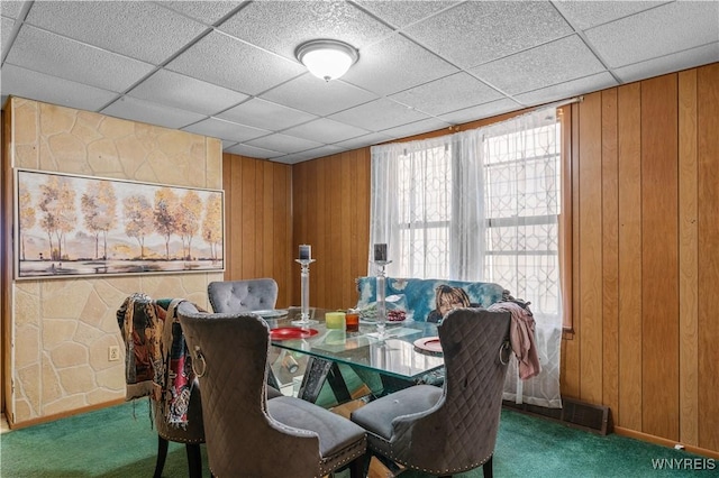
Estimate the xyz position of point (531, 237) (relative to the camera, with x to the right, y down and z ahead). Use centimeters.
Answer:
(133, -1, 328)

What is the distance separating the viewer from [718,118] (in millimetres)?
2541

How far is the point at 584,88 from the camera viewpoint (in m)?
2.94

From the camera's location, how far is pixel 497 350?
1.74m

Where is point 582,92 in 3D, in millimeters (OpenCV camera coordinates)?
(1590, -1045, 3027)

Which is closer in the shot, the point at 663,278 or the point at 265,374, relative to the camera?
the point at 265,374

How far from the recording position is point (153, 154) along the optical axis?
3.77m

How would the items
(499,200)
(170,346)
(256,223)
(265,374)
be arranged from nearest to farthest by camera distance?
1. (265,374)
2. (170,346)
3. (499,200)
4. (256,223)

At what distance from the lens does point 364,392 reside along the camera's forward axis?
8.68 feet

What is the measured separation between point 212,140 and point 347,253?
183 cm

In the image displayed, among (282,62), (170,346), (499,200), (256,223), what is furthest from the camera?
(256,223)

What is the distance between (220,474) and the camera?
5.43 ft

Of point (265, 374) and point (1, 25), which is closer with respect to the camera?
point (265, 374)

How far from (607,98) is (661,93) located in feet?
1.04

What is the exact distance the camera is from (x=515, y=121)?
3.38 meters

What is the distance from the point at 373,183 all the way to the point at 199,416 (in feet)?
9.74

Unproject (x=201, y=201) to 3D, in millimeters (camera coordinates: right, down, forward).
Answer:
(-1513, -361, 4070)

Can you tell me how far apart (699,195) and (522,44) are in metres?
1.47

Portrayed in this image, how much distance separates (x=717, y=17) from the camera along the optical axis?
2.02m

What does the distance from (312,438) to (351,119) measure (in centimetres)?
269

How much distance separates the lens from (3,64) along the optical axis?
2.51 meters

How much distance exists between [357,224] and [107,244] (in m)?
2.39

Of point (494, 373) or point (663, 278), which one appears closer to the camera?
point (494, 373)
